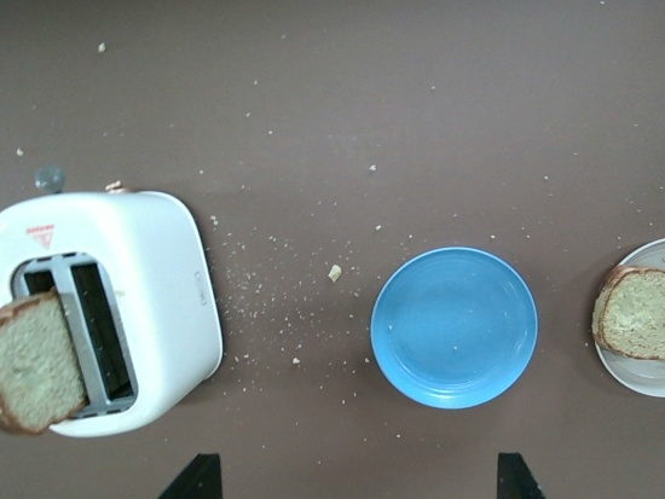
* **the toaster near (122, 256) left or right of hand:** Left.
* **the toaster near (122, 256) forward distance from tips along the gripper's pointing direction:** 24.4 cm.
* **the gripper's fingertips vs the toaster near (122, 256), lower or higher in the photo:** Lower.
